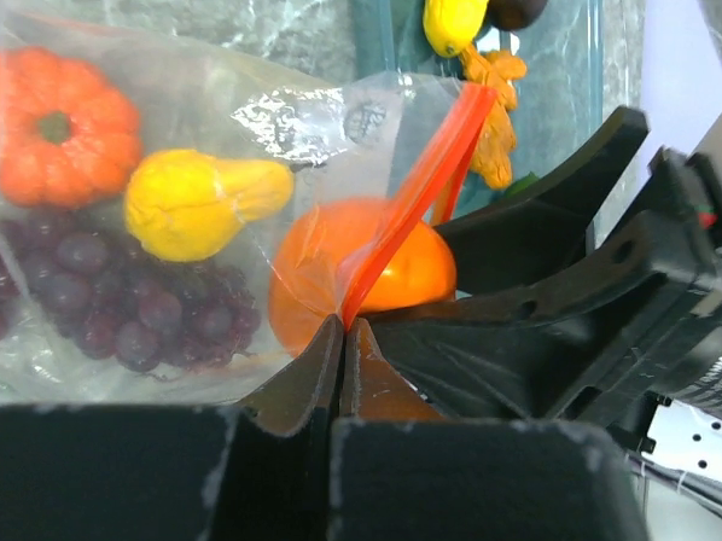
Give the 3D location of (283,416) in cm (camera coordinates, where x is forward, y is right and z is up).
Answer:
(7.4, -1.2, -2.3)

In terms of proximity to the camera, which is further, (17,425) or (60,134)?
(60,134)

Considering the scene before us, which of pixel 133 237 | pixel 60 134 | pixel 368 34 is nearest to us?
pixel 60 134

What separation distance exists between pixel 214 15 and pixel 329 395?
0.304 m

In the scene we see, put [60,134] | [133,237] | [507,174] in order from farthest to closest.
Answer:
1. [507,174]
2. [133,237]
3. [60,134]

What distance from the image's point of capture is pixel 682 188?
0.439 ft

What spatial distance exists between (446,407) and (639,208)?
0.325 ft

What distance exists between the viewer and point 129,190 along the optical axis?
23.5 centimetres

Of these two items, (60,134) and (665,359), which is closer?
(665,359)

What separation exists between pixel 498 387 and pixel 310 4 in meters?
0.307

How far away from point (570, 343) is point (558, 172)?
0.266 ft

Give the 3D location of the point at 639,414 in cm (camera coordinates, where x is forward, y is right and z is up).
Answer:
(44.6, 26.8, -13.9)

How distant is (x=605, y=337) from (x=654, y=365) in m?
0.023

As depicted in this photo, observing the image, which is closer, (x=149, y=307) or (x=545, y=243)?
(x=545, y=243)

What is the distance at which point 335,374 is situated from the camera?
9.8 centimetres

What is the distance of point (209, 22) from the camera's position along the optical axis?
0.306 metres

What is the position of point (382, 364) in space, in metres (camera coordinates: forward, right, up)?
(0.103, 0.005, -0.020)

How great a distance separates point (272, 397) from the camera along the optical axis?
83 millimetres

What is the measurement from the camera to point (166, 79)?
294mm

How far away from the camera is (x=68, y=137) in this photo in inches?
8.89

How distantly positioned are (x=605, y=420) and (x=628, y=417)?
1.146ft

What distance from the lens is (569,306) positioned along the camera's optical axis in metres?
0.128

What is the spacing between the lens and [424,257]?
0.184m
